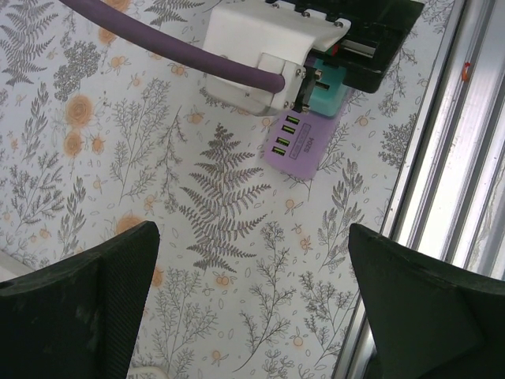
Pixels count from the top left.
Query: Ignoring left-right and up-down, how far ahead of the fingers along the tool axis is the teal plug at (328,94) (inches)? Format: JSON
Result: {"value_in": 5.0}
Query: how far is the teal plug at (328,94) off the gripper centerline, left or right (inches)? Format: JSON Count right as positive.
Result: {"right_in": 2.3}
